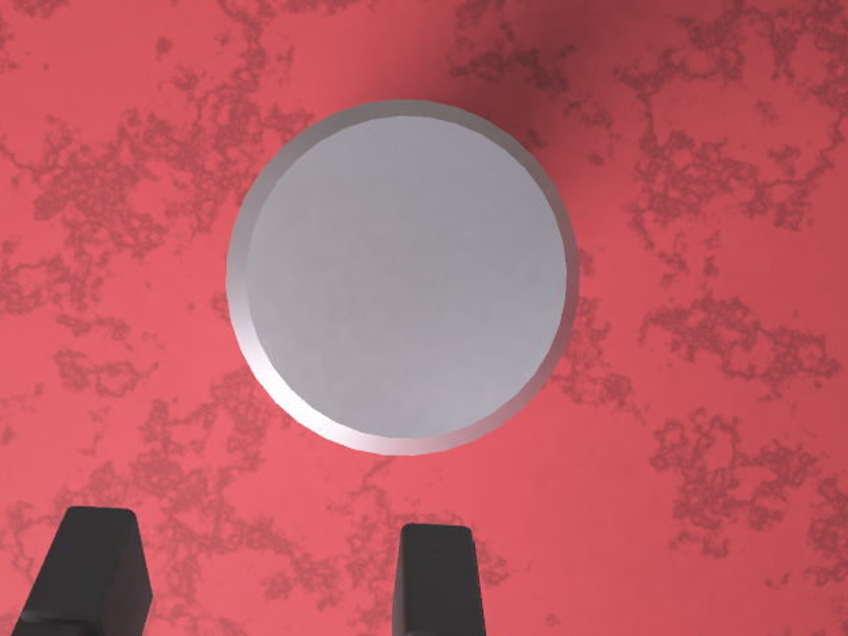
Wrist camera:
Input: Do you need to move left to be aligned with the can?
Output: nope
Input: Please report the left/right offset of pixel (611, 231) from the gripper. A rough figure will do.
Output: 97 millimetres right
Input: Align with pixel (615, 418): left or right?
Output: right
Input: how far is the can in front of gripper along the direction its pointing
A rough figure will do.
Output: 51 millimetres
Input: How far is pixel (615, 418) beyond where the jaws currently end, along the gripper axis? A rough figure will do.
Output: 134 millimetres
